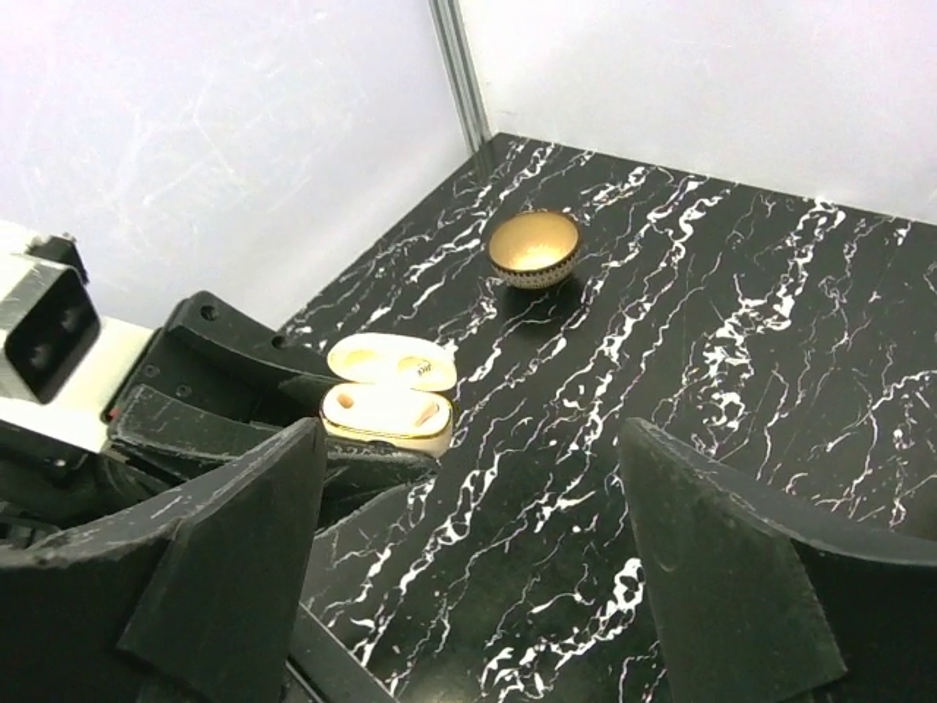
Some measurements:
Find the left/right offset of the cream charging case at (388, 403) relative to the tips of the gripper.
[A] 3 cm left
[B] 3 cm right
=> A
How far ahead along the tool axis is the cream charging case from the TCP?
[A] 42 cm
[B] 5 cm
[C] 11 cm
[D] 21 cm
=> B
